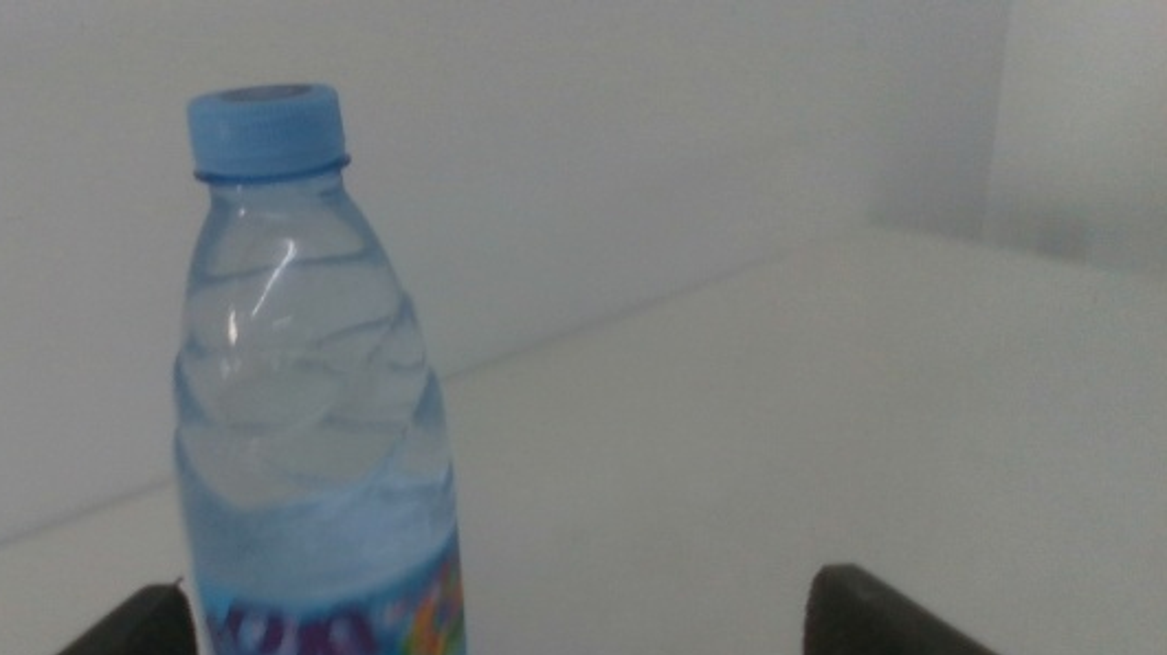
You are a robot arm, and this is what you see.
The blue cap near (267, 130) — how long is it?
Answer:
Approximately 0.031 m
